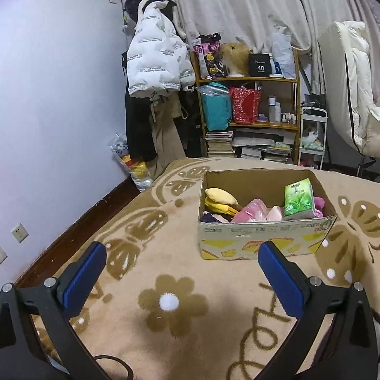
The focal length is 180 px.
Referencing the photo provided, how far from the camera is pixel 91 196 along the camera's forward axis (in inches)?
45.20

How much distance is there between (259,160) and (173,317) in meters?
0.606

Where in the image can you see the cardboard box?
[261, 239]

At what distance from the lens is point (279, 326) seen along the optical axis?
19.6 cm

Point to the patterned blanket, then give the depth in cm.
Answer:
[214, 292], 27.0 cm

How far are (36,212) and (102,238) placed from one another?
773 millimetres

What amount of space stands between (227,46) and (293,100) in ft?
2.043

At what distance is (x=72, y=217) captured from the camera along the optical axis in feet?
3.342

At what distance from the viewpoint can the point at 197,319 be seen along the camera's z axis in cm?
22.9

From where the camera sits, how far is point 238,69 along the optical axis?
98.3cm

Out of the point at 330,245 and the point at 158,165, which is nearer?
the point at 330,245

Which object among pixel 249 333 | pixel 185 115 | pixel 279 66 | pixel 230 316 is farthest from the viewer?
pixel 185 115

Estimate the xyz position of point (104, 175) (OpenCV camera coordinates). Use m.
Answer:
(-0.625, -0.108, 1.226)

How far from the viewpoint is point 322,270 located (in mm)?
256

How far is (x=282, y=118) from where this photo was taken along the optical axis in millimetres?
1102

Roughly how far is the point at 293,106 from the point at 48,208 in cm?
182.3

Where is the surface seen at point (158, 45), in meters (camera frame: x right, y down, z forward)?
(-0.165, -0.804, 0.752)

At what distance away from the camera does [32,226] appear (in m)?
0.741
